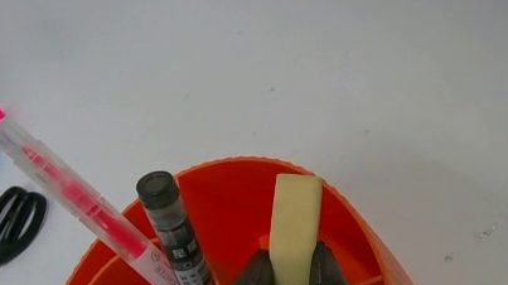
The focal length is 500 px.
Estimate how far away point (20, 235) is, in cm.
39.7
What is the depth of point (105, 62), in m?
0.458
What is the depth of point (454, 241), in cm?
24.6
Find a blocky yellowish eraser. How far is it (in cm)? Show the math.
Location: (299, 192)
Opposite edges: (270, 231), (316, 235)
Size in the image = √((316 - 270)² + (235 - 231)²) = 46 px
Actual size ≈ 1.3 cm
Depth = focal length × actual size / size in the image = 500 × 1.3 / 46 = 14.1 cm
